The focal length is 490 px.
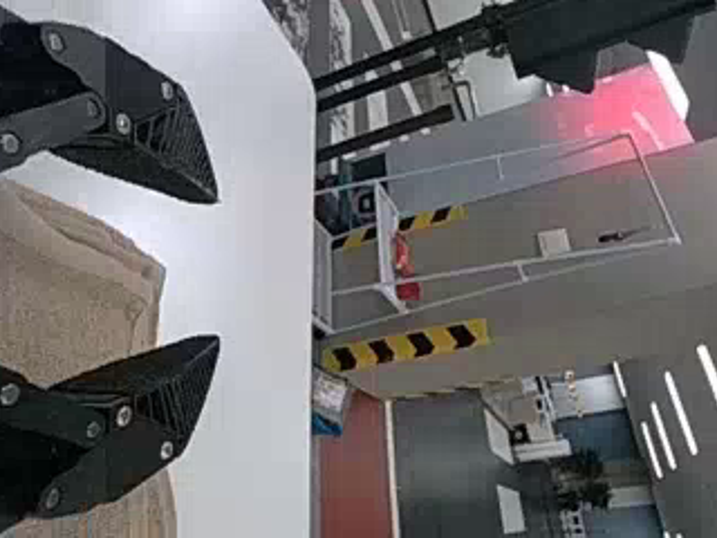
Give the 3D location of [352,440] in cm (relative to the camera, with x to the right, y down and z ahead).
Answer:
(-2.7, 92.3, 262.8)

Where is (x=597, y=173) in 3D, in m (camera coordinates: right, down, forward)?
(1.096, -0.438, 2.158)

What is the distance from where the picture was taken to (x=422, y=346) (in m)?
2.187

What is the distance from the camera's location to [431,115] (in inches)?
81.27

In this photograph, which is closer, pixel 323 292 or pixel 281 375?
pixel 281 375

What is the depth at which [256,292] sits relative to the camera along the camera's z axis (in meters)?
0.480

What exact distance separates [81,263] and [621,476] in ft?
44.601

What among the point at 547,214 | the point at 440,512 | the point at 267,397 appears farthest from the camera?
the point at 440,512

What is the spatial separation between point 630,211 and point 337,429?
1.578 metres

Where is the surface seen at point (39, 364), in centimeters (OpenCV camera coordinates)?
(-16.4, 4.9, 26.0)

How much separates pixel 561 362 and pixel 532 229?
75.2 centimetres

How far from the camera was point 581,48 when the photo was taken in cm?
180.1

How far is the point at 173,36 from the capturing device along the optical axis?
1.515 feet

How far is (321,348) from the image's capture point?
236.1cm

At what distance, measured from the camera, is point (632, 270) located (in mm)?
1903

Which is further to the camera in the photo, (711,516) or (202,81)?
(711,516)

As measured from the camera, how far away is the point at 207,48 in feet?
1.672

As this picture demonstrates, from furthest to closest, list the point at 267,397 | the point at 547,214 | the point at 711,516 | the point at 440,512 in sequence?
the point at 711,516 > the point at 440,512 > the point at 547,214 > the point at 267,397

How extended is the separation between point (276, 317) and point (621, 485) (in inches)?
526.22

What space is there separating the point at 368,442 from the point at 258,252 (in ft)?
8.234

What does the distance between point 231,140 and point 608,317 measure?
6.241 feet

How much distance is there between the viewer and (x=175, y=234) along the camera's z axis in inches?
15.63

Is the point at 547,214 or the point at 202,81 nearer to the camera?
the point at 202,81
